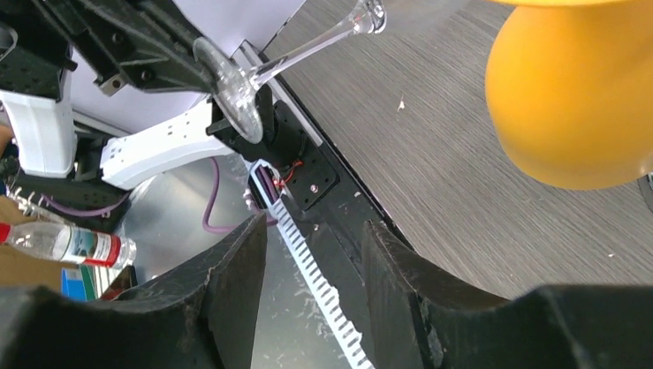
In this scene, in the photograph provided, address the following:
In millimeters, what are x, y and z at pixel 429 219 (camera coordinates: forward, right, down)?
(419, 112, 38)

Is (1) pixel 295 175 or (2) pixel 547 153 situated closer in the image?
(2) pixel 547 153

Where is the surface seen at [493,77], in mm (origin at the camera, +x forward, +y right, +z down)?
(160, 70, -45)

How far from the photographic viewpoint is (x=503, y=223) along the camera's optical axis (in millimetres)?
373

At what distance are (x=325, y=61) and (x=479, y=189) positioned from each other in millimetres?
321

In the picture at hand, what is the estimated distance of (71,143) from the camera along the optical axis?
45.8cm

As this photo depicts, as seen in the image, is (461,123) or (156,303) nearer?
(156,303)

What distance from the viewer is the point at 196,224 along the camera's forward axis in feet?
2.17

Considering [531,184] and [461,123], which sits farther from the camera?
[461,123]

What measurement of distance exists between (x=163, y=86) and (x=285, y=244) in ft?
1.02

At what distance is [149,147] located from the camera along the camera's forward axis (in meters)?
0.50

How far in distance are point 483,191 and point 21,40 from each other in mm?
437

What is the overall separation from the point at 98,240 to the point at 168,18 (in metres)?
0.59

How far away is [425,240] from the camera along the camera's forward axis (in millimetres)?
415

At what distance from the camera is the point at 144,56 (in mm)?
247

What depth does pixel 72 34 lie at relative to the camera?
0.24m

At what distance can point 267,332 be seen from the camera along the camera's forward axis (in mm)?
498

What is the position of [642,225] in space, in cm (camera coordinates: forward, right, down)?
(31.1, 25.6, 3.3)

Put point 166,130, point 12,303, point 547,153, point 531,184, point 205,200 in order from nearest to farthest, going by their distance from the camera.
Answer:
point 12,303 < point 547,153 < point 531,184 < point 166,130 < point 205,200

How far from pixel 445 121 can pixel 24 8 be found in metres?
0.41

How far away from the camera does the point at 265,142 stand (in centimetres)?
47.4

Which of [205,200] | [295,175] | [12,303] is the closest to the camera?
[12,303]

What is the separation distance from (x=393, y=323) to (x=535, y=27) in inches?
4.26
